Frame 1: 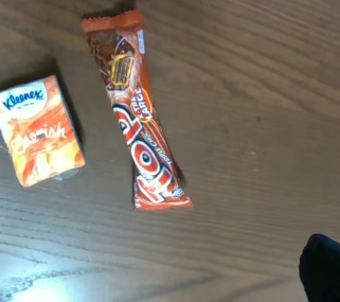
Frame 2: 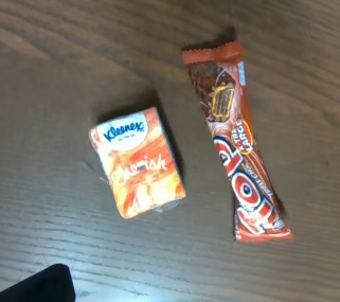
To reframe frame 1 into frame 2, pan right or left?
Left.
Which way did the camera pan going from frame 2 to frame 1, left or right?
Right.
